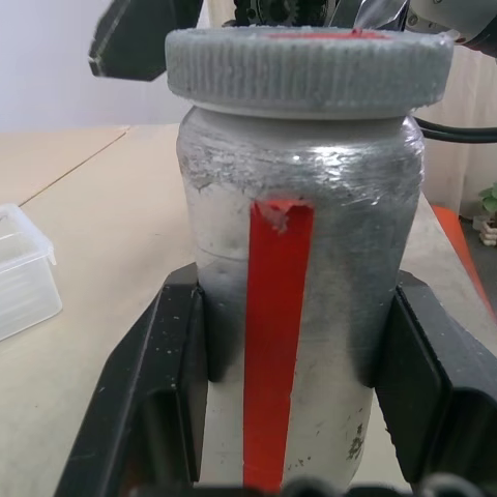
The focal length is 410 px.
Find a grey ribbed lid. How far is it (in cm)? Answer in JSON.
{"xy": [300, 72], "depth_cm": 5.6}
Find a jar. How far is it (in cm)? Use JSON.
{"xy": [298, 123], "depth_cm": 6.0}
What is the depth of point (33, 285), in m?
0.236
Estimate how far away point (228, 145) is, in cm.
6.2
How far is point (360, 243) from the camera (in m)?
0.064
